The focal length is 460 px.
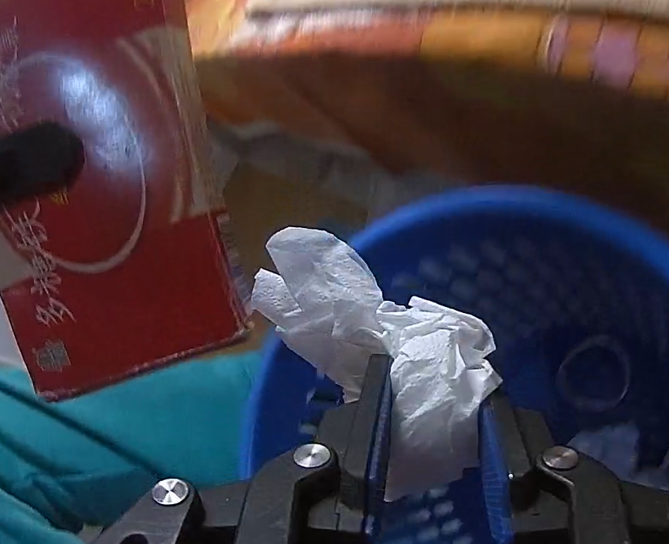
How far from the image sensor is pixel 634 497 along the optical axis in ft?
0.195

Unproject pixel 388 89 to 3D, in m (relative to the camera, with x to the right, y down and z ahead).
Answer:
(0.023, -0.085, 0.203)

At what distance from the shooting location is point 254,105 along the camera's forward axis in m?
0.416

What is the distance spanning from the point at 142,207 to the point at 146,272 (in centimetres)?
1.8

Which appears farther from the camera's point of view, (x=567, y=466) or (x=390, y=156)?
(x=390, y=156)

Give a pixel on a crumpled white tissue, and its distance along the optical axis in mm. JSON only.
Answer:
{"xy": [374, 317], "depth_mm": 123}

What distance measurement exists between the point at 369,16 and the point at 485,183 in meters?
0.127

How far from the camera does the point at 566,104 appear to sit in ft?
0.413

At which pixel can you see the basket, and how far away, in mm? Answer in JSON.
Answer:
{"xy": [570, 205], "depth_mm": 146}

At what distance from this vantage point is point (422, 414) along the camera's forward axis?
103 millimetres

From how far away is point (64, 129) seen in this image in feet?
0.357

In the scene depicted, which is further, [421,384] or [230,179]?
[230,179]

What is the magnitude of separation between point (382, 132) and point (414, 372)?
0.664 feet

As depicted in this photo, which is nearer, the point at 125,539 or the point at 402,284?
the point at 125,539

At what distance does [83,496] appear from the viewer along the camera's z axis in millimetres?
290

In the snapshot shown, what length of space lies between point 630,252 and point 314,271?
0.333 feet

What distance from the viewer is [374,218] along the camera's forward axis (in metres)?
0.583

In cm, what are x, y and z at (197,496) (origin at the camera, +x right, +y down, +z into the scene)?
(-2.6, 3.9, 7.3)

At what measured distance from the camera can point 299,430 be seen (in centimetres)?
25.0
